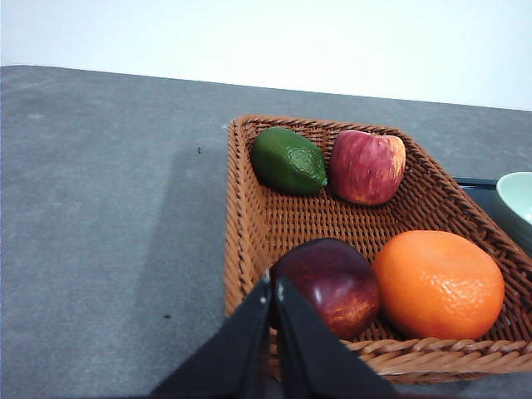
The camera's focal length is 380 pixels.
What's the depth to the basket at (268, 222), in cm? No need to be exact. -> 34 centimeters
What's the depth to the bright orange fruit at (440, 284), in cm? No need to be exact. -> 21 centimeters
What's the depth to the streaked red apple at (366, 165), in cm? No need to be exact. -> 34 centimeters
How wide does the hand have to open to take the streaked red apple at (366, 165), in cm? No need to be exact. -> 7 centimeters
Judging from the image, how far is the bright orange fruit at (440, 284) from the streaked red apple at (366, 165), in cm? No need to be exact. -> 15 centimeters
